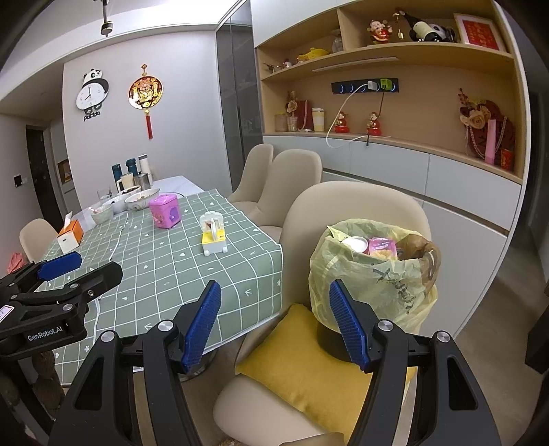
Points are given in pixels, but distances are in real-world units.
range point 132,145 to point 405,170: 230.1 cm
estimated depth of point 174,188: 106.0 cm
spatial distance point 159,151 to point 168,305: 209.8 cm
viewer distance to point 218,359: 88.9 cm
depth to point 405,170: 74.8 cm
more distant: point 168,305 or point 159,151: point 159,151
